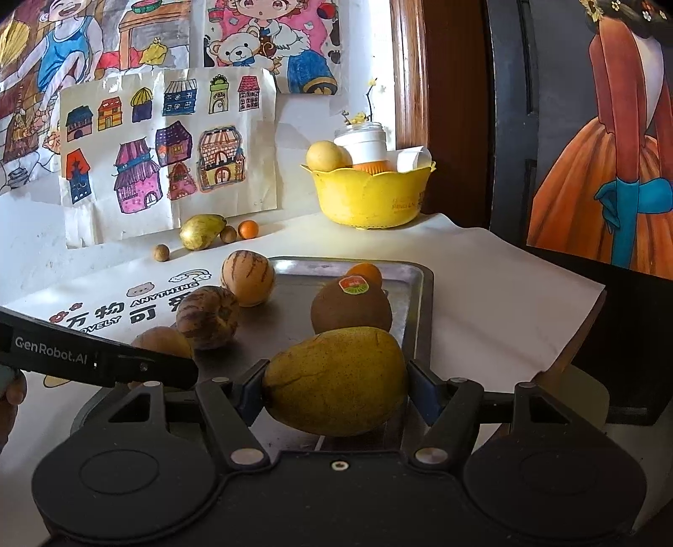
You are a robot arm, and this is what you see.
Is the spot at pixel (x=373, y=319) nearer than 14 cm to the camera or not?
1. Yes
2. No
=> 2
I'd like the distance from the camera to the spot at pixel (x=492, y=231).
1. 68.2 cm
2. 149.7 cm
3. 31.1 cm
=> 1
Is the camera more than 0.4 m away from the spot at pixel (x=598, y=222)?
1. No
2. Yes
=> 2
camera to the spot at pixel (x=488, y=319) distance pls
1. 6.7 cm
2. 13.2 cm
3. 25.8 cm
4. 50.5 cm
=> 3
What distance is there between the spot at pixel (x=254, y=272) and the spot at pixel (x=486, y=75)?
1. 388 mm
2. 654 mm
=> 2
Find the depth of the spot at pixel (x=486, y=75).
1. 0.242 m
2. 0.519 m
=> 2
